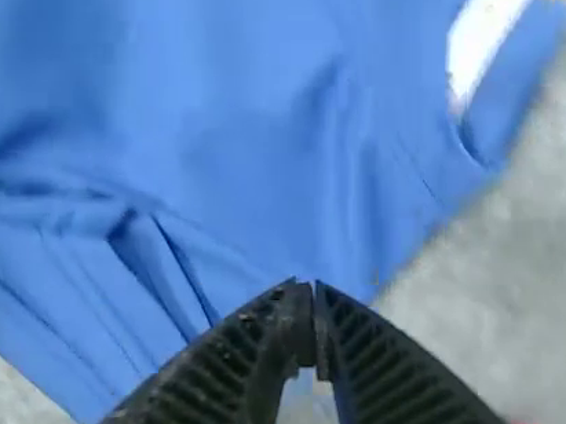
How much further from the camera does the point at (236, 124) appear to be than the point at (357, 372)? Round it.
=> 11 cm
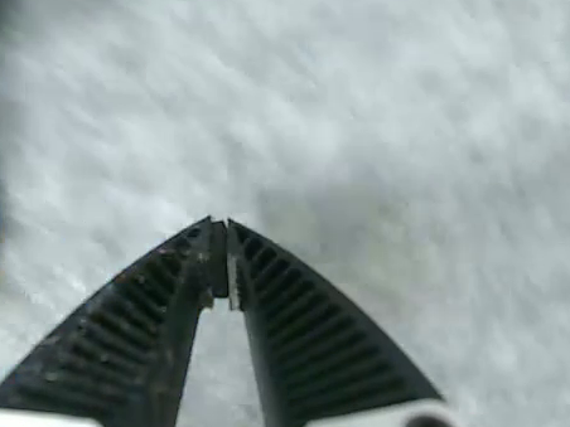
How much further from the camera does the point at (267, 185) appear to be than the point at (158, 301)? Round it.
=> 2 cm
